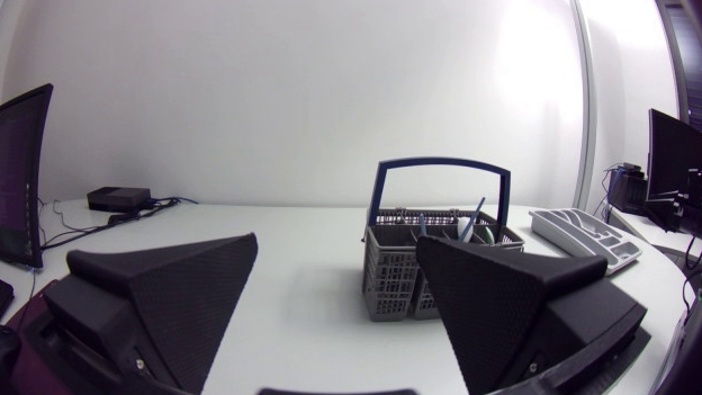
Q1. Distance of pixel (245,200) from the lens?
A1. About 77.2 centimetres from the camera.

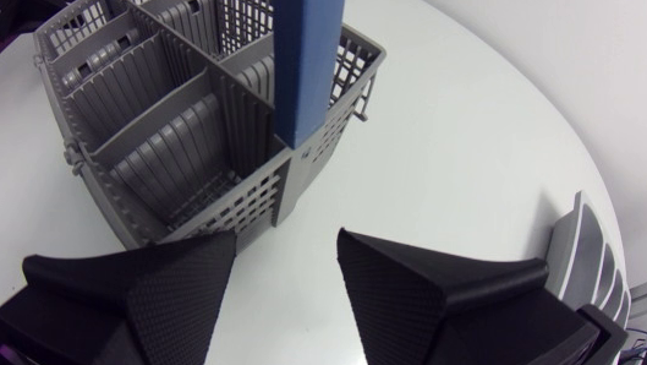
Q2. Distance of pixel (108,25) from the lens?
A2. About 12.8 centimetres from the camera.

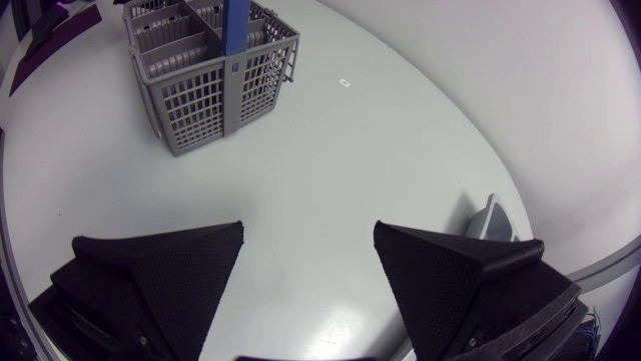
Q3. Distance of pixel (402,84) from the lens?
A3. About 42.9 centimetres from the camera.

